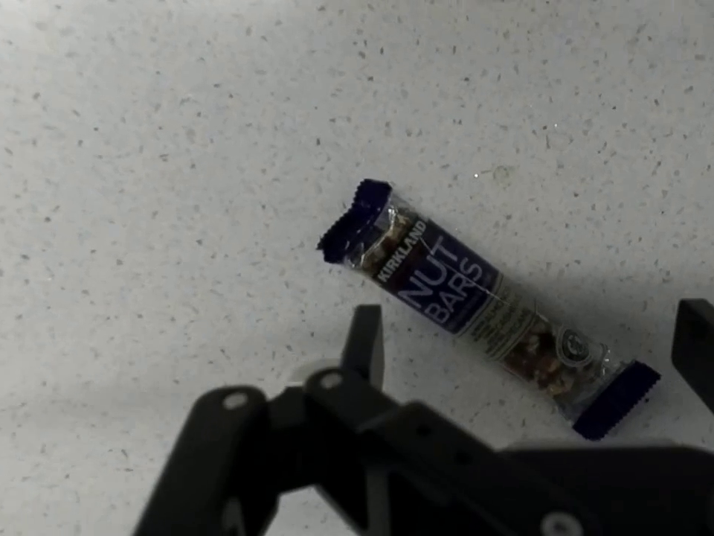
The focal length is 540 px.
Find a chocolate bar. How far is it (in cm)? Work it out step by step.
Pixel: (484, 307)
Endpoints: (344, 213), (628, 413)
Span in pixels = sqrt((628 - 344)^2 + (413 - 213)^2) = 347 px
True span ≈ 16.0 cm
Distance from the camera = focal length * true span / span in pixels = 540 * 16.0 / 347 = 24.9 cm
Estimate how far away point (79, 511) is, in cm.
26.4
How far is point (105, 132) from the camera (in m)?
0.226
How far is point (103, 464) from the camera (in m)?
0.259
